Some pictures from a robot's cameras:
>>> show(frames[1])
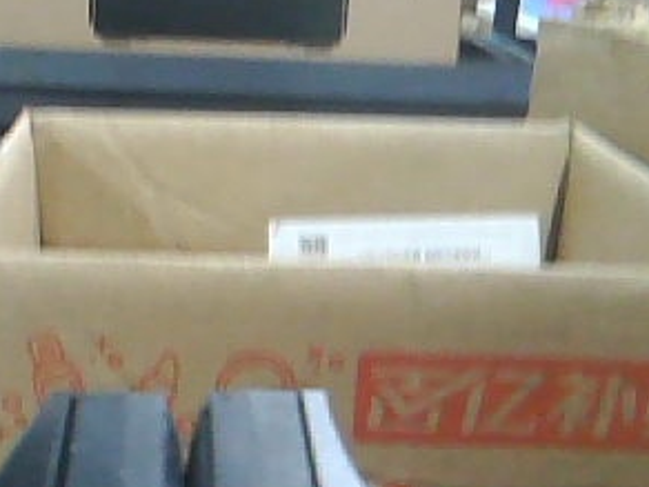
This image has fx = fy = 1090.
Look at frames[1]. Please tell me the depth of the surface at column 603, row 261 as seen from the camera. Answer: 38.2 centimetres
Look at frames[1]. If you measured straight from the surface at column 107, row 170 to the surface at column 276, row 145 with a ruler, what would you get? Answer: 6.4 centimetres
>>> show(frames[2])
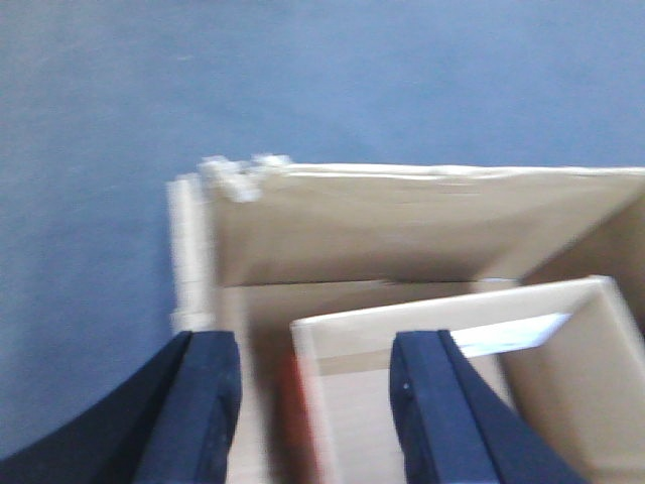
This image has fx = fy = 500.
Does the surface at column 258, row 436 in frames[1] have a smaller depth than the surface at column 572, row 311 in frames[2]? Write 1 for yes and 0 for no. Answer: 1
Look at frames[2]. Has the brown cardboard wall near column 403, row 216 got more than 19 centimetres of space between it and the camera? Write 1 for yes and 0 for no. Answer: 1
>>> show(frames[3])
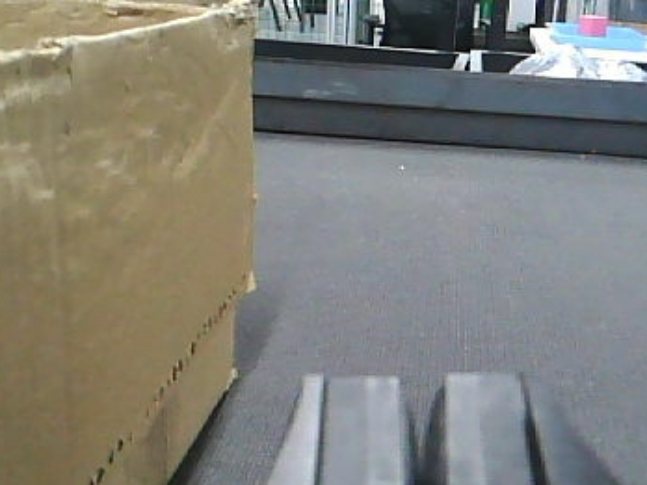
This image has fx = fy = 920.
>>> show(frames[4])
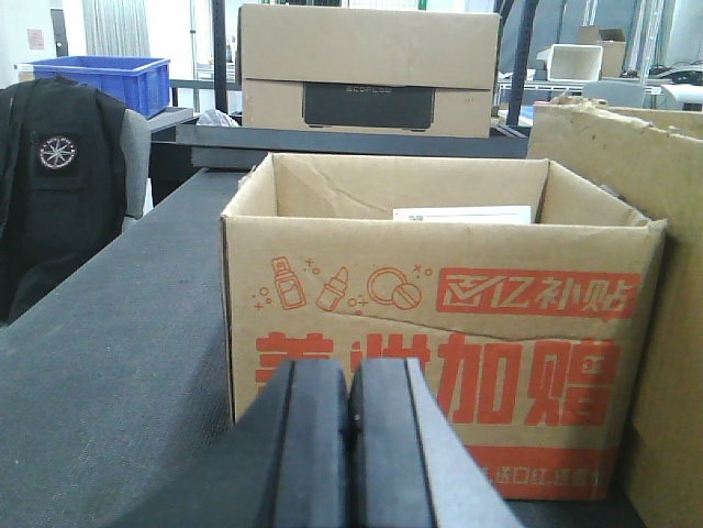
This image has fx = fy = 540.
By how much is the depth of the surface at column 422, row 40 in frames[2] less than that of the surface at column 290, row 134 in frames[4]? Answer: 39.1 centimetres
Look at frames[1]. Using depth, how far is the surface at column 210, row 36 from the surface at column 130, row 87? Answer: 9.5 centimetres
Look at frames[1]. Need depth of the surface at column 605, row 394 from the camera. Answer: 27.3 centimetres
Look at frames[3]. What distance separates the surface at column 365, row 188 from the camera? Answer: 85.8 centimetres
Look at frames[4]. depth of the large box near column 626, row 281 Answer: 26.7 centimetres
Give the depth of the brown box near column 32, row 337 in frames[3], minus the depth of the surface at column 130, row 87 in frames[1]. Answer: -76.0 centimetres
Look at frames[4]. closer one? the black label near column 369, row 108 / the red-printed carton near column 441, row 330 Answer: The red-printed carton
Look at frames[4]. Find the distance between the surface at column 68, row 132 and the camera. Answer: 110.5 centimetres
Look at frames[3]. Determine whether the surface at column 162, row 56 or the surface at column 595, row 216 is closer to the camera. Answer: The surface at column 162, row 56
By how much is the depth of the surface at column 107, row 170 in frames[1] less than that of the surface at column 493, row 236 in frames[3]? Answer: 32.6 centimetres
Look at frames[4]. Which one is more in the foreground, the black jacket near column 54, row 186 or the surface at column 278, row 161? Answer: The surface at column 278, row 161
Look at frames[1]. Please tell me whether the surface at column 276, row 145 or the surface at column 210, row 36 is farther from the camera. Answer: The surface at column 210, row 36
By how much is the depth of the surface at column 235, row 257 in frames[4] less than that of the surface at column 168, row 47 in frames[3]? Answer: 5.4 centimetres
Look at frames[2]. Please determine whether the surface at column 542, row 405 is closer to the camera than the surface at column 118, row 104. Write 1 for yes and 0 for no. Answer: 1
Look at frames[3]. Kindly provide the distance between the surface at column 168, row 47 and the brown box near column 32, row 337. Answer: 12.2 centimetres
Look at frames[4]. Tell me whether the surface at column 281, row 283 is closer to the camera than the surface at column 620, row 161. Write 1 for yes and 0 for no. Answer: 1
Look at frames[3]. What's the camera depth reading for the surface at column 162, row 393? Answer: 36.0 centimetres
